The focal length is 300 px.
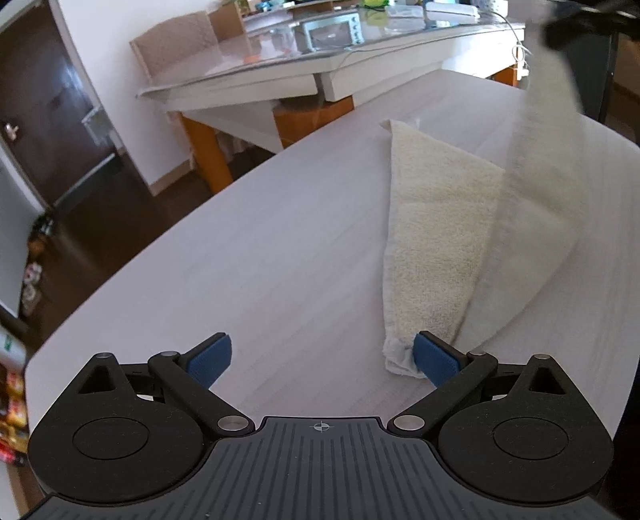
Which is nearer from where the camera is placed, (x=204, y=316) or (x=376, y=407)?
(x=376, y=407)

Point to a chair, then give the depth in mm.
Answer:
[175, 43], 1030 mm

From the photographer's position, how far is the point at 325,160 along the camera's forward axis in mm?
294

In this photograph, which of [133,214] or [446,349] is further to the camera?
[133,214]

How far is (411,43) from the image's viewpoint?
0.34 meters

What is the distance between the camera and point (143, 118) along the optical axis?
1.30m

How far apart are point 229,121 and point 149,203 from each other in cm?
139.9

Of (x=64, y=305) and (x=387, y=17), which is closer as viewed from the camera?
(x=387, y=17)

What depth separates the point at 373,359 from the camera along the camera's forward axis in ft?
0.52

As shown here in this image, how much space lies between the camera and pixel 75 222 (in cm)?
178.3

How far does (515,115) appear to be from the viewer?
29.7 centimetres

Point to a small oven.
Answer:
[331,29]

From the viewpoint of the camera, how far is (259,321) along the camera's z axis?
0.619 feet

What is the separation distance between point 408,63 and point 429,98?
0.247ft

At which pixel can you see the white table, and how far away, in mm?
[260,260], 222 mm

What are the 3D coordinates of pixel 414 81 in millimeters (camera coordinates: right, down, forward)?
(152, -295, 402)

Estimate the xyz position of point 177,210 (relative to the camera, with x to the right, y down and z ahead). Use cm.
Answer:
(-76.9, -29.0, 147.0)

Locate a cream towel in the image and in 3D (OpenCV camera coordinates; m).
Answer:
[435,223], at (0.085, -0.030, 0.208)

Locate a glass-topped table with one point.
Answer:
(279,67)

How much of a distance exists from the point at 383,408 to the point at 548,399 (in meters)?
0.10

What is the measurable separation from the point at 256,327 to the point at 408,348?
0.312 feet

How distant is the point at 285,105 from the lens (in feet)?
1.18
